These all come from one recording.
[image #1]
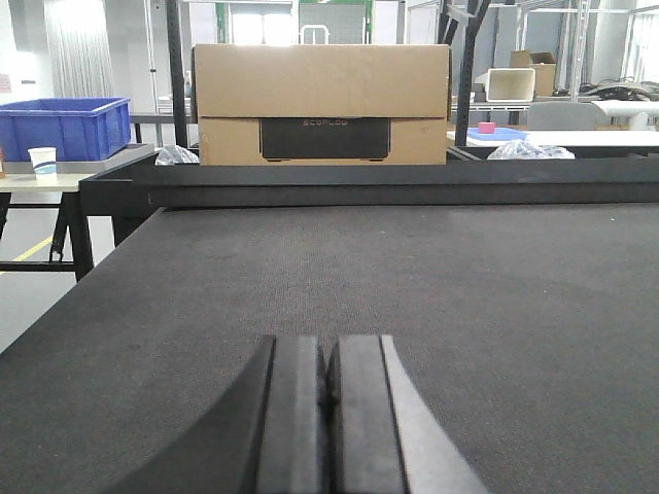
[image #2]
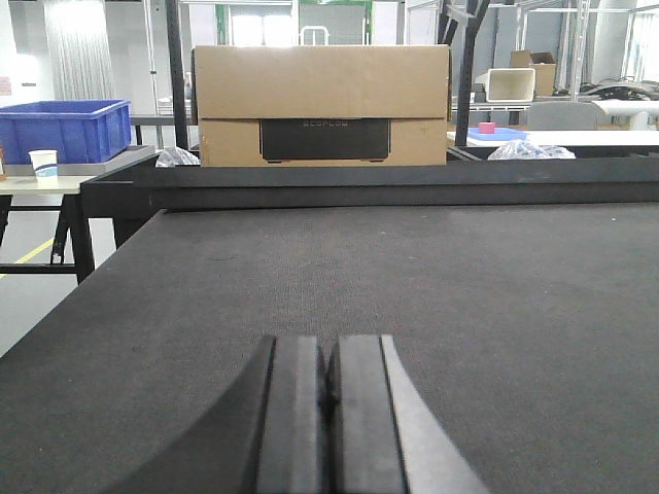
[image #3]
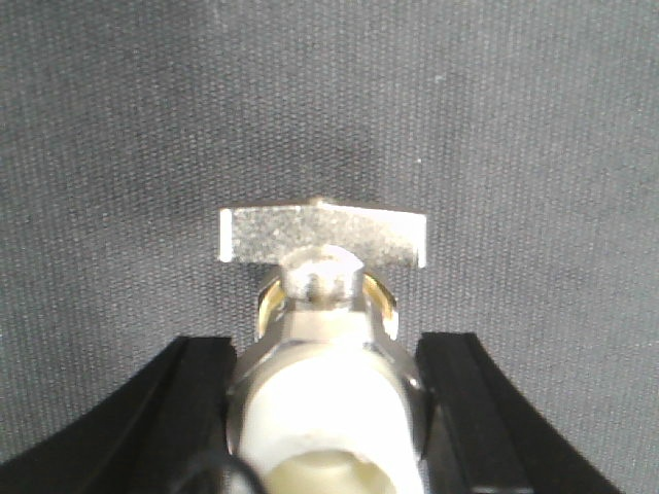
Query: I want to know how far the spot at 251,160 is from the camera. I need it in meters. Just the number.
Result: 0.150
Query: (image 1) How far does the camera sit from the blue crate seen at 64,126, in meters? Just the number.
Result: 1.199
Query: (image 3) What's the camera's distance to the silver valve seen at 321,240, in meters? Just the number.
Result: 0.109
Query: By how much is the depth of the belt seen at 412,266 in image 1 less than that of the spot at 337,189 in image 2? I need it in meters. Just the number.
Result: 0.281
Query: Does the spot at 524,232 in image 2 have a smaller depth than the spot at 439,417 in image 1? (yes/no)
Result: no
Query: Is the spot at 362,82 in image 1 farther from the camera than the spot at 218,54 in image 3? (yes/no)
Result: yes
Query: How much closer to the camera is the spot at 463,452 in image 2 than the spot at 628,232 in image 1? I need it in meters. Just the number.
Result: 0.477
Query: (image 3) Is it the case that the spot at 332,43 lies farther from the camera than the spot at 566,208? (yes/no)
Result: no
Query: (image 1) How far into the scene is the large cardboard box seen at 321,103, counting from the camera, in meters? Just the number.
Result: 1.050
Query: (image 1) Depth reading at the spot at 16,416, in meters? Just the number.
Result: 0.358
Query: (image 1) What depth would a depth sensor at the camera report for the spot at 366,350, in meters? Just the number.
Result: 0.101
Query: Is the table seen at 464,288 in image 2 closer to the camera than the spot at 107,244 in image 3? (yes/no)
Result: no
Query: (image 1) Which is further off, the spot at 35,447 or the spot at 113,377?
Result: spot at 113,377
